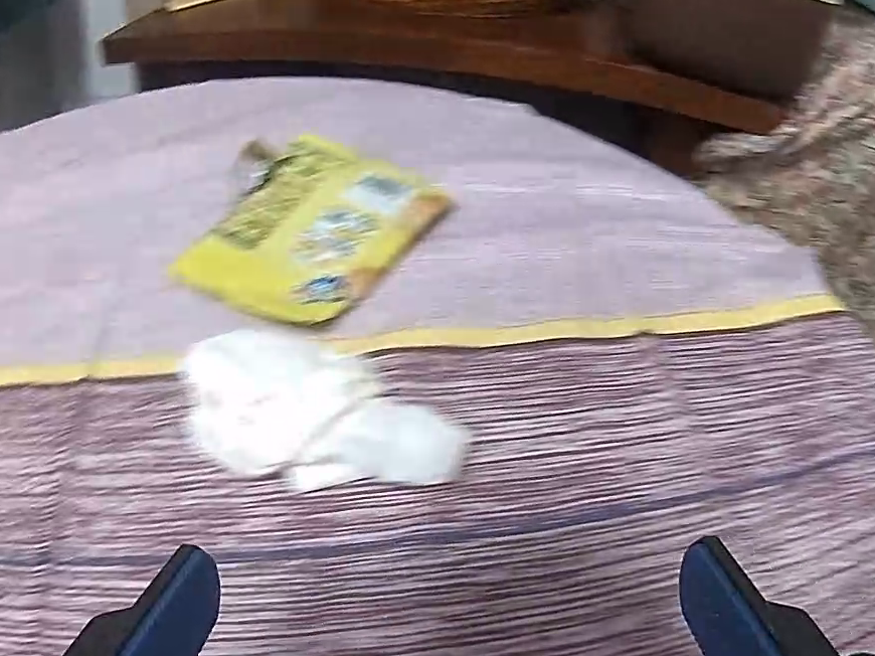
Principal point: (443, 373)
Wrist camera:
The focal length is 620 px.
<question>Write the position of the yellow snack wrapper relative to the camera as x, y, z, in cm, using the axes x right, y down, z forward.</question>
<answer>(-6.6, -7.1, 28.9)</answer>
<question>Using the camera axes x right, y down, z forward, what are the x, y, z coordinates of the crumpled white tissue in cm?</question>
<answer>(-4.5, 1.5, 20.9)</answer>
